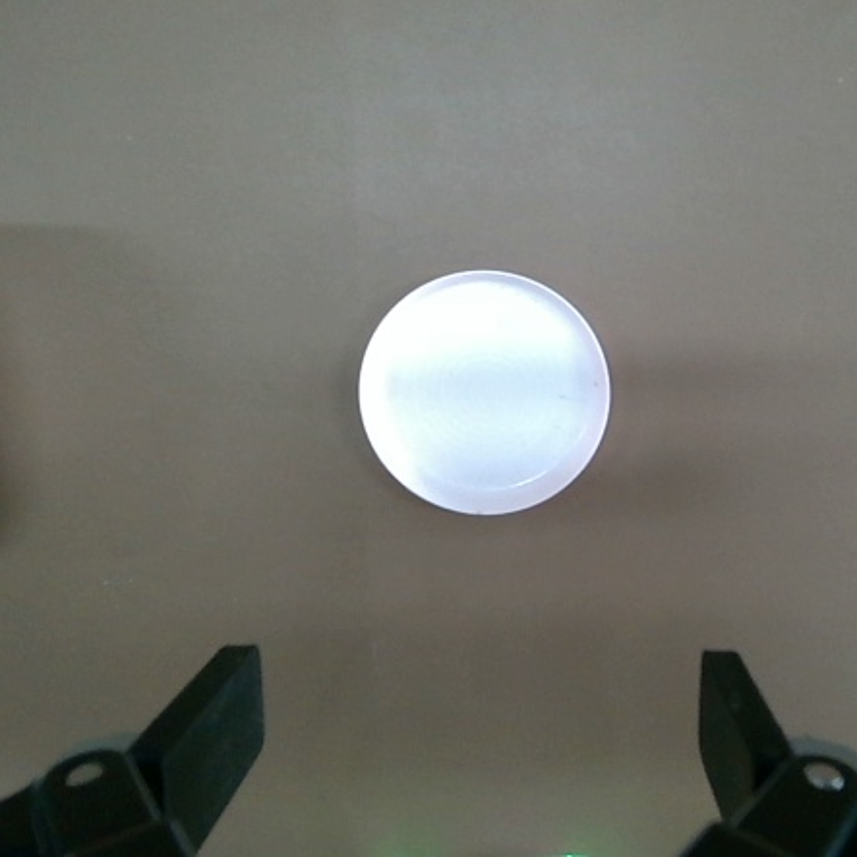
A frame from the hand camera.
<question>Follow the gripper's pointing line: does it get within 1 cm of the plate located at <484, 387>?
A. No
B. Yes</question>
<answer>A.</answer>
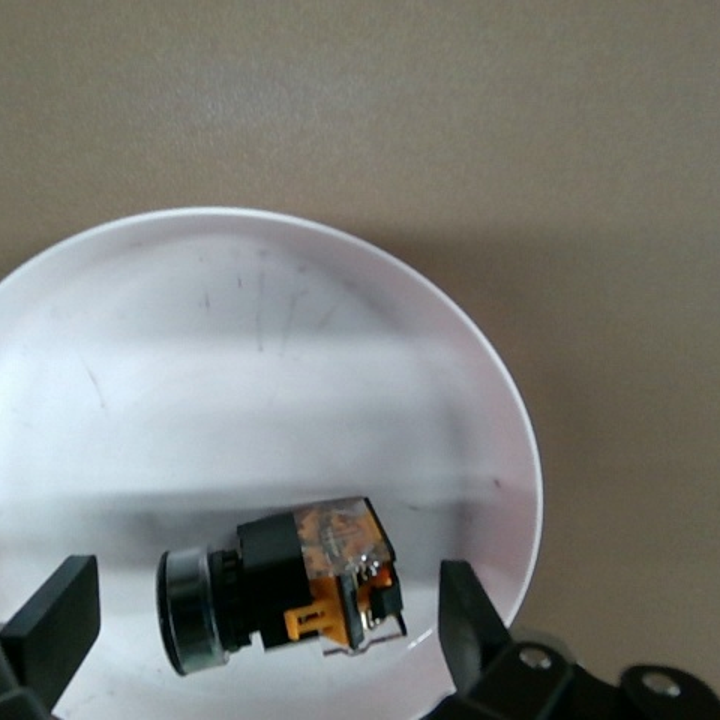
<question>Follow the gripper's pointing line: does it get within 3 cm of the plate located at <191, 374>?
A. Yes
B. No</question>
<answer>B.</answer>
